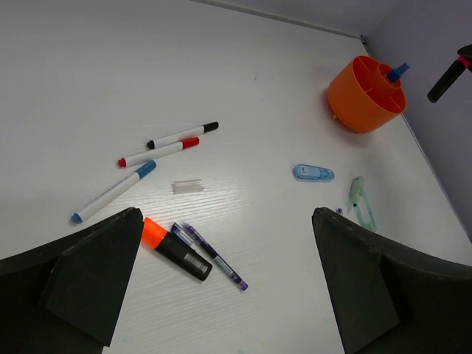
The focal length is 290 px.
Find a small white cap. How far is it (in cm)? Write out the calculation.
Pixel: (186, 186)
Edge pixels: (173, 188), (202, 184)
Apparent size = sqrt((202 - 173)**2 + (188 - 184)**2) = 29 px
Actual size ~ 4.2 cm
Distance from the camera = focal length * actual size / apparent size = 290 * 4.2 / 29 = 42.0 cm
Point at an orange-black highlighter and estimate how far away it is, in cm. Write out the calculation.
Pixel: (177, 249)
Edge pixels: (168, 259), (181, 239)
Apparent size = sqrt((181 - 168)**2 + (259 - 239)**2) = 24 px
Actual size ~ 2.8 cm
Distance from the camera = focal length * actual size / apparent size = 290 * 2.8 / 24 = 33.8 cm
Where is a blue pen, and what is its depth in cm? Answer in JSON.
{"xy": [397, 71], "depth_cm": 55.1}
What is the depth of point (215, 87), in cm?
50.5
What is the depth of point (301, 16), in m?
0.76
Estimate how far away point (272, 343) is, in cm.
36.9
